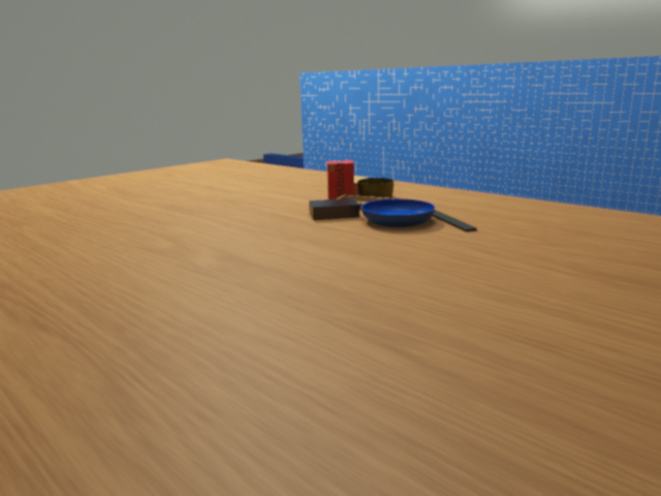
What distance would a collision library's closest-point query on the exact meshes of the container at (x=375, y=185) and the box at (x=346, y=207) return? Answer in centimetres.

6.8

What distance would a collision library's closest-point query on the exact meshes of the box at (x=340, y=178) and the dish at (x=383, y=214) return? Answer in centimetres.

10.5

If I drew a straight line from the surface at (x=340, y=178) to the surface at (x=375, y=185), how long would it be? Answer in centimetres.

6.1

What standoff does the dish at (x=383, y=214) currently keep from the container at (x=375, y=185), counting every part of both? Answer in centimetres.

7.9

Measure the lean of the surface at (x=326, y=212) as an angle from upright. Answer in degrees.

1

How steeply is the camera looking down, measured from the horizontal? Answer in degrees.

17

